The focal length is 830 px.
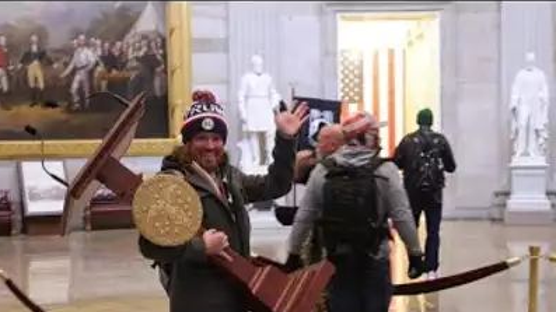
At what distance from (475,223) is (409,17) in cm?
413

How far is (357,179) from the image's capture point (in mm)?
4738

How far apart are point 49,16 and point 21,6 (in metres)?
0.50

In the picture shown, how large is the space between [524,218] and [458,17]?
12.6 feet

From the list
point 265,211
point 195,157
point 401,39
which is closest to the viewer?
point 195,157

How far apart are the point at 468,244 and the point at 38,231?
276 inches

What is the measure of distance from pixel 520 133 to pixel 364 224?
34.3ft

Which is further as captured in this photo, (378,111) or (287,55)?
(378,111)

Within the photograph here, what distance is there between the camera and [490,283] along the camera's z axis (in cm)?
894

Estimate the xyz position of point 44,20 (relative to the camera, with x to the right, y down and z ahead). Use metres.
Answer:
(-4.17, -2.42, 14.75)

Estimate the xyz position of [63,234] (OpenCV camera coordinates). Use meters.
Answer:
(-0.93, 0.34, 3.58)

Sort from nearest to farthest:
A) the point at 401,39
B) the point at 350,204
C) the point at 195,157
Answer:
the point at 195,157 → the point at 350,204 → the point at 401,39

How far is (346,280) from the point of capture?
4797 millimetres

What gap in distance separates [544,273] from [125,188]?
23.1ft

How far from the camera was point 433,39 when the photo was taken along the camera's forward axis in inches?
617

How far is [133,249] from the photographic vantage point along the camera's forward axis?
12.1 m

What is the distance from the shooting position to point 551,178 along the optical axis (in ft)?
49.8

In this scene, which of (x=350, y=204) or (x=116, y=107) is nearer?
(x=350, y=204)

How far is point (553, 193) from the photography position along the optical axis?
15016 millimetres

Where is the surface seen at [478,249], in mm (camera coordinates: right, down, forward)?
(2761, 1294, 11501)

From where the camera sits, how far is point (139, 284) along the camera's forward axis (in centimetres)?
944

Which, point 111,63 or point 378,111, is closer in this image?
point 111,63

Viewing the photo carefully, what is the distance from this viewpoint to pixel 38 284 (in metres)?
9.51
